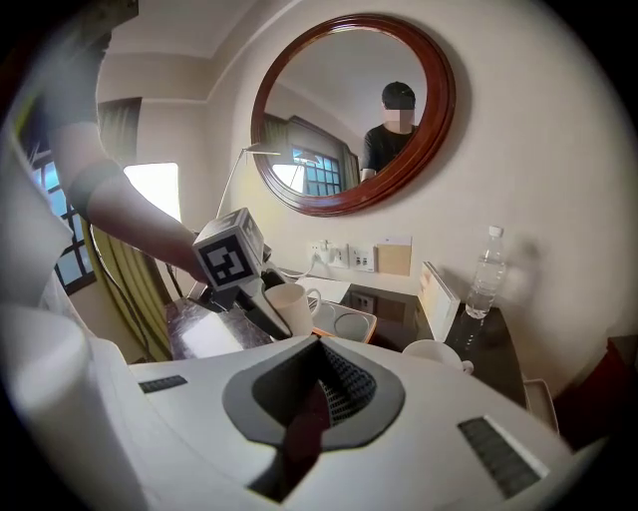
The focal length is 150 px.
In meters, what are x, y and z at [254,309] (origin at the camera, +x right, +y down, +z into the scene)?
(-0.090, 0.071, 0.188)

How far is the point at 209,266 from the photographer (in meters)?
0.152

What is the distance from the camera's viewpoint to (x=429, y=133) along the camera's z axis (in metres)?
0.241

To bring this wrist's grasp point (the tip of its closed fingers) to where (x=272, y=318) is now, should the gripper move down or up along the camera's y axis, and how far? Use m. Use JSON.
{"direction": "down", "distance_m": 0.035}

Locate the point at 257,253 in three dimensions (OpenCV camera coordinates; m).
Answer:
(-0.081, -0.006, 0.183)

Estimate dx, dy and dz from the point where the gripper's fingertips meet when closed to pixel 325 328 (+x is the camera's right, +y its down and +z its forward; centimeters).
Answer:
(1.7, 10.8, 21.6)

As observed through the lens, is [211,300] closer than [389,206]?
Yes

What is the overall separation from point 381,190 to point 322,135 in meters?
0.276

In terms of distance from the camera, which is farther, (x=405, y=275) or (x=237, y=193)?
(x=237, y=193)

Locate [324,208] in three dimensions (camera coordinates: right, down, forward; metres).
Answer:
(0.011, -0.164, 0.479)

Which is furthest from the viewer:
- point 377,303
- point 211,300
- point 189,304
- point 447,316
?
point 189,304

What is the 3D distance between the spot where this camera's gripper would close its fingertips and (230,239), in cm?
12.3

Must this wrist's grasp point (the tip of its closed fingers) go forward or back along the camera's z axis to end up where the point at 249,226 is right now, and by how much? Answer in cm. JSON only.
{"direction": "forward", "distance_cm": 7.5}

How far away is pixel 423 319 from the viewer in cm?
31.2

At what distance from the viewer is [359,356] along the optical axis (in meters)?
0.081

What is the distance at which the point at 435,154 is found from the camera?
256mm

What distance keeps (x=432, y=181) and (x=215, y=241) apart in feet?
1.480

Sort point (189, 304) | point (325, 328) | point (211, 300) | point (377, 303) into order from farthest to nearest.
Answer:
point (189, 304) > point (377, 303) > point (325, 328) > point (211, 300)

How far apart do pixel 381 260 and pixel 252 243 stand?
0.387 metres

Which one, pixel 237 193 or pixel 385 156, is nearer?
pixel 385 156

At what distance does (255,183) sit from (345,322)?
0.766 m

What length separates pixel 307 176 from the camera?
49.6 cm

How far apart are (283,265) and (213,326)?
432 mm

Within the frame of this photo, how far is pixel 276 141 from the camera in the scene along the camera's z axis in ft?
1.720

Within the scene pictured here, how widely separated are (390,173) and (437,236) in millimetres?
202

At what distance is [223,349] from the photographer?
297 mm

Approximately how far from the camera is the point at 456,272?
32.2cm
